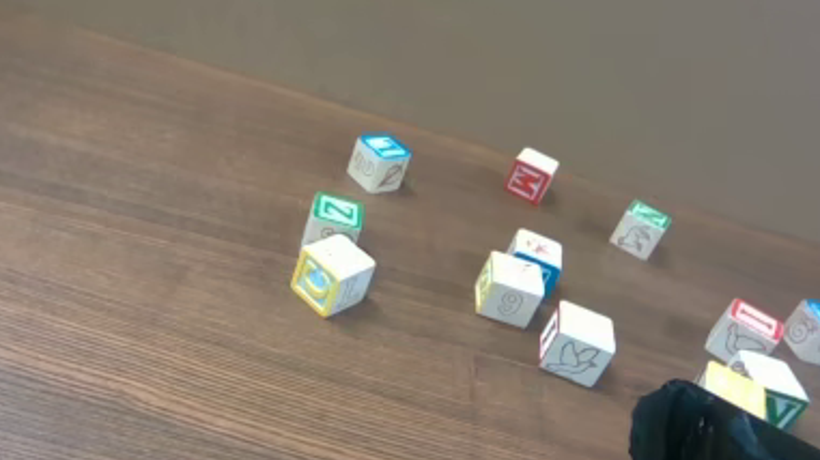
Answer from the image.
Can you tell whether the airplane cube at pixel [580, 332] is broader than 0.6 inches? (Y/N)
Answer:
Y
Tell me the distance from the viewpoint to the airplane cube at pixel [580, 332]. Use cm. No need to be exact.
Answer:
About 38 centimeters
